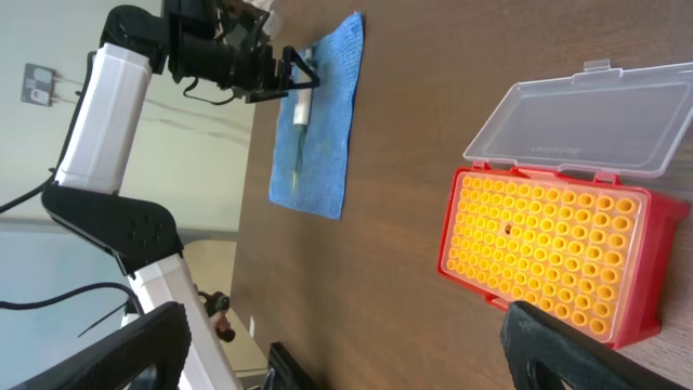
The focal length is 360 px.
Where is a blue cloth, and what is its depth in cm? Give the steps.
Location: (316, 195)
Opposite edges: (304, 210), (326, 36)
Size in pixels = √((326 - 304)² + (210 - 36)²) = 175 px
Real size ≈ 30.4 cm
Distance = focal length × real size / size in pixels = 360 × 30.4 / 175 = 62.5 cm
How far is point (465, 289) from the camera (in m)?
0.324
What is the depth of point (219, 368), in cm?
41.3
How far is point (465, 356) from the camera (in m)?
0.315
